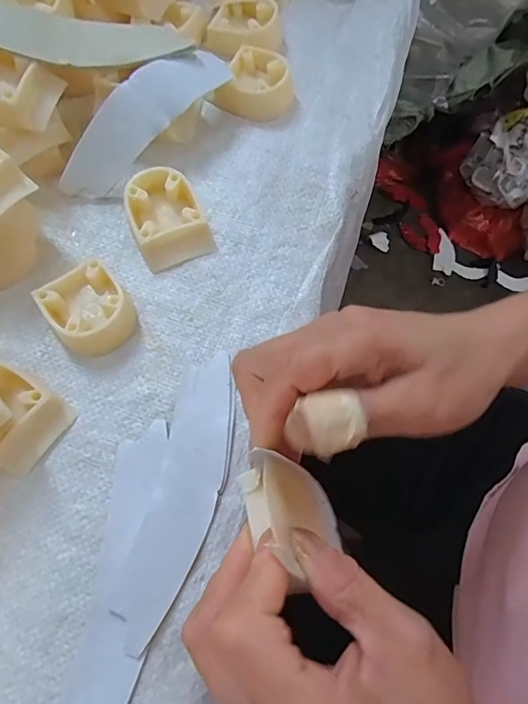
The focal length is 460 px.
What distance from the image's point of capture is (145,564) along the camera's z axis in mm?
235

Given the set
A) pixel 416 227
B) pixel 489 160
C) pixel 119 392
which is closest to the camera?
pixel 119 392

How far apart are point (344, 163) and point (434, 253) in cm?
88.0

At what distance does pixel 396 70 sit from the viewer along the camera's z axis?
369 millimetres

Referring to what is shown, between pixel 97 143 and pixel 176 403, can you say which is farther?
pixel 97 143

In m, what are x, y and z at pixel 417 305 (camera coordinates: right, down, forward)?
(0.360, -0.110, 1.085)

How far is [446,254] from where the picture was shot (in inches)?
44.44

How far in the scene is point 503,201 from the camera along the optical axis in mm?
1022

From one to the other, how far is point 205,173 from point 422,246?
92.0 cm

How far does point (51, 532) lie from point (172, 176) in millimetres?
220

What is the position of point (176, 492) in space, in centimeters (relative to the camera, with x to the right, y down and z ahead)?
(-4.7, 7.5, 24.7)

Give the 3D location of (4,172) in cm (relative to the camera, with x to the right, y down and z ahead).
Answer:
(-14.4, -9.9, 25.6)

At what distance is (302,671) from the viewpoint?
137 mm

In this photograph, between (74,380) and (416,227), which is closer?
(74,380)

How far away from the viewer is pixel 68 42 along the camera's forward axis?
11.36 inches

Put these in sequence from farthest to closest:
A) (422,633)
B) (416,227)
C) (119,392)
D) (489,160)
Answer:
(416,227) → (489,160) → (119,392) → (422,633)

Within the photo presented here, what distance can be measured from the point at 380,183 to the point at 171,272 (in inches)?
40.00

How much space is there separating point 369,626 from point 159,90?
31.1 cm

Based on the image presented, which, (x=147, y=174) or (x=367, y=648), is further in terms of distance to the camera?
(x=147, y=174)

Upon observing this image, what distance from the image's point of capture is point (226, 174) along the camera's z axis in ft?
1.056

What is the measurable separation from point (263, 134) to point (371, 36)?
0.429ft

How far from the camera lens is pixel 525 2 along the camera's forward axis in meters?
0.852

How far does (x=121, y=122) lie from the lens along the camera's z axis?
296mm
